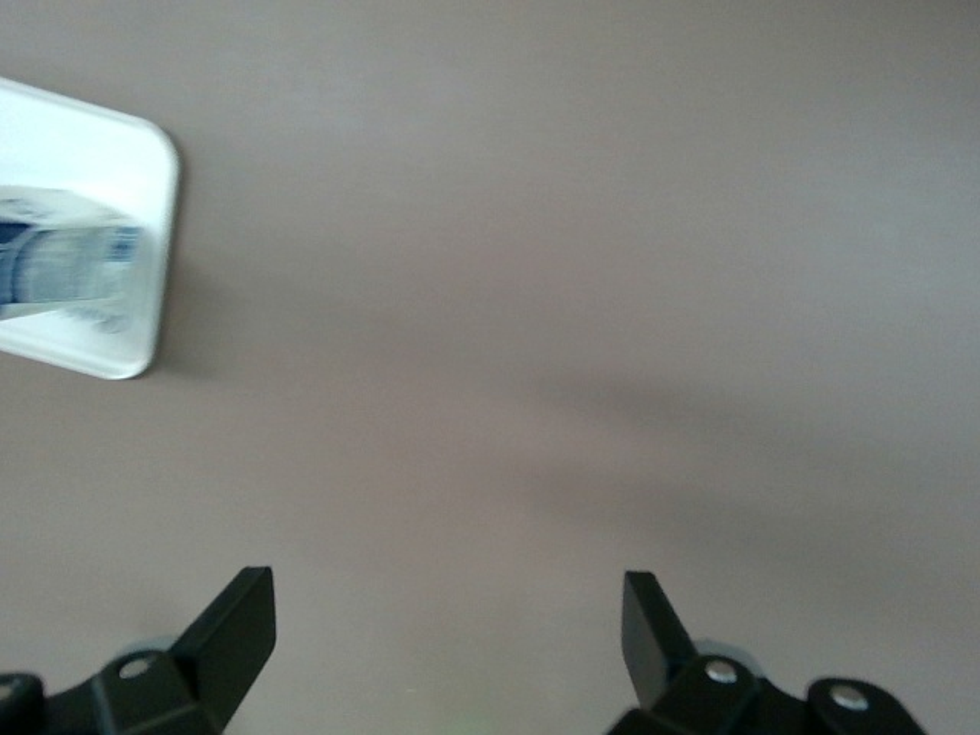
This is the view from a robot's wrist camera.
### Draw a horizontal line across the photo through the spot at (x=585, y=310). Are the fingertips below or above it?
Below.

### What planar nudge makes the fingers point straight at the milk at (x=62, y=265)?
30.2cm to the left; 10.4cm up.

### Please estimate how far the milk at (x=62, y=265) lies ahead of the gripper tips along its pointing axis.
28.1cm.

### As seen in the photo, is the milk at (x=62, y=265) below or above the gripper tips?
Above.

